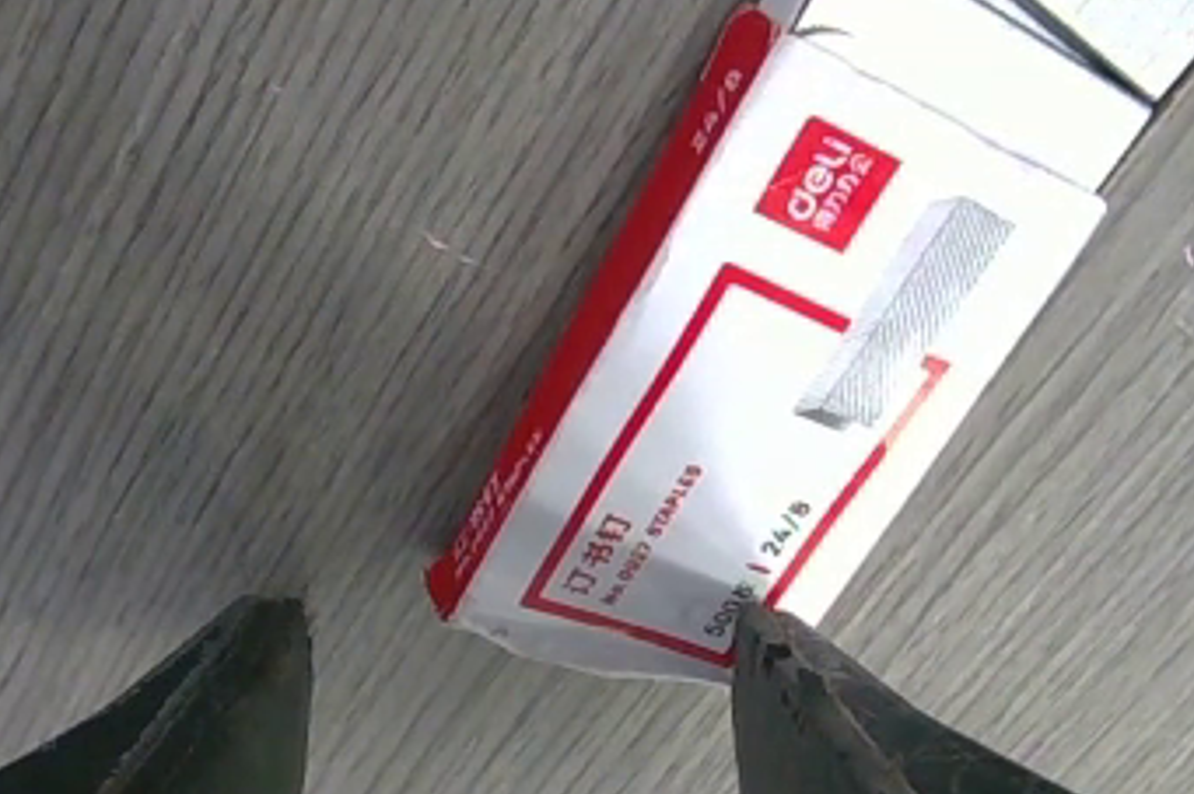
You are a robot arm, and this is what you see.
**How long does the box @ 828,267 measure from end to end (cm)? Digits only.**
6.6

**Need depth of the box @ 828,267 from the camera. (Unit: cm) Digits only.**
12.8

